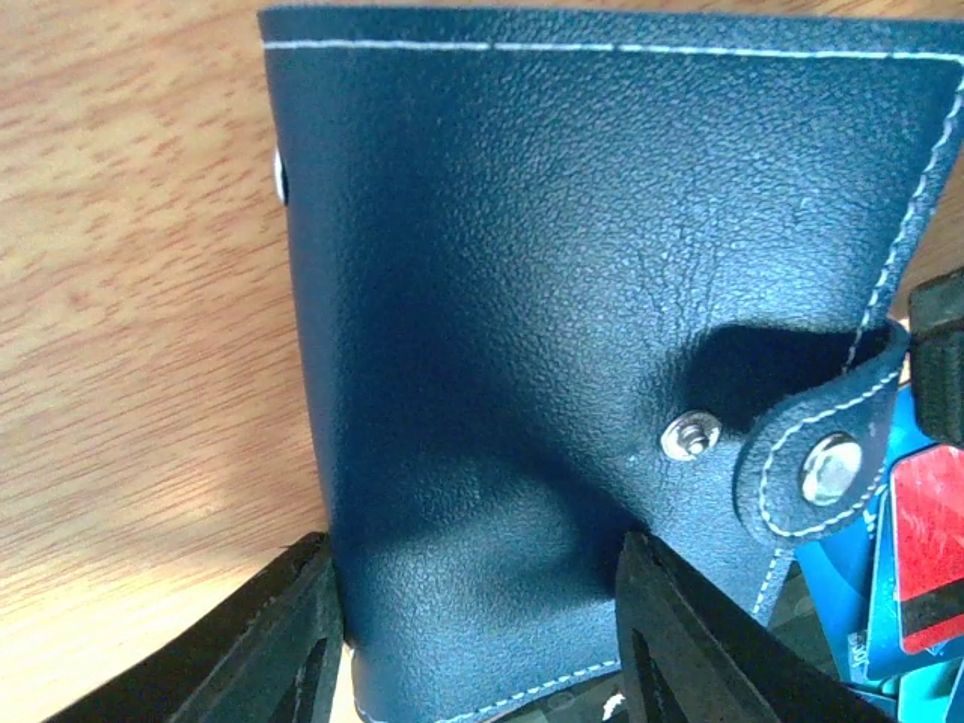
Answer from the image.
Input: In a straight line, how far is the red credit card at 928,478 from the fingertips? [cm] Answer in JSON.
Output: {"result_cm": 9.5}
